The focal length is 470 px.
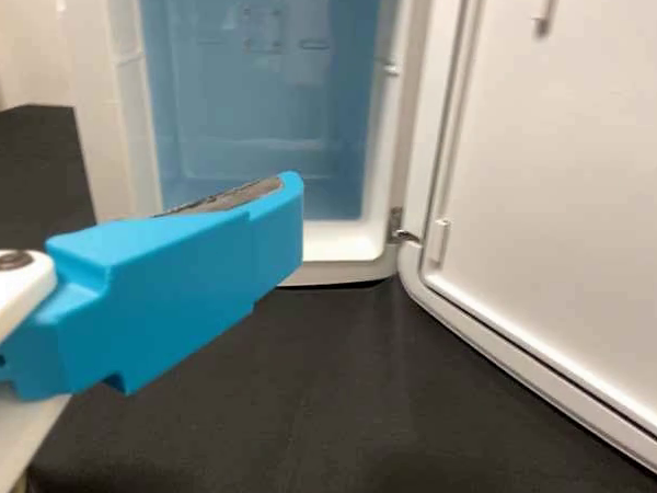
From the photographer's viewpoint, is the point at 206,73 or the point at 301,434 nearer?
the point at 301,434

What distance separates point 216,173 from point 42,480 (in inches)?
15.41

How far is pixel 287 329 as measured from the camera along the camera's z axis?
1.240 ft

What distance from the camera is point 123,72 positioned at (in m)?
0.353

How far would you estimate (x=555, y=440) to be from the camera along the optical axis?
0.958 feet

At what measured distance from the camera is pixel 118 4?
34.0 cm

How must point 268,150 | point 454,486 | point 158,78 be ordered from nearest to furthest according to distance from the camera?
1. point 454,486
2. point 158,78
3. point 268,150

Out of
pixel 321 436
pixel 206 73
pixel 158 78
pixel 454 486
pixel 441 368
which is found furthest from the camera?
pixel 206 73

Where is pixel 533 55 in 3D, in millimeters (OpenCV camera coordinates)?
(119, -111, 282)

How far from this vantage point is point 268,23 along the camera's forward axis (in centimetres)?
51.0

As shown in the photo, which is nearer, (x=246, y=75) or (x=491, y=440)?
(x=491, y=440)

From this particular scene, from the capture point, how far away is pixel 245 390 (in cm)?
31.9

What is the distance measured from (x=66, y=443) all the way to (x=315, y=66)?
432mm

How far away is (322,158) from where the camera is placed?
1.944 feet

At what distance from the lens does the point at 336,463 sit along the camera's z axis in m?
0.272

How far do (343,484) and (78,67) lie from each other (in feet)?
1.052

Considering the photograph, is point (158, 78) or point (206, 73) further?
point (206, 73)

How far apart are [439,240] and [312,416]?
0.162 m

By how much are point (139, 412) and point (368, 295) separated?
20.7cm

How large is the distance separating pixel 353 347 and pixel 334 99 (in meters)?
0.316

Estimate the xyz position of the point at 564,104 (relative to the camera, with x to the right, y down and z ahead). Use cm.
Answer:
(13.2, -7.9, 27.3)

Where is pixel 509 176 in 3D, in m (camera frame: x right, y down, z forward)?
(0.117, -0.045, 0.312)

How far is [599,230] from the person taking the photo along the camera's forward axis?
10.63 inches
